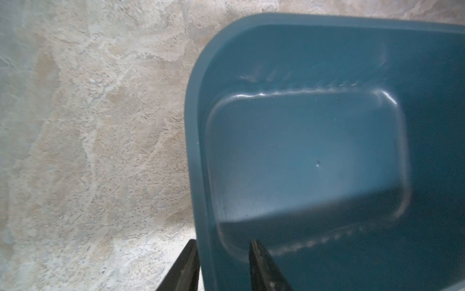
planar TCP move to the dark teal storage box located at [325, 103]:
88 mm right, then 54 mm up.
the dark teal storage box axial distance ahead of gripper:
87 mm.
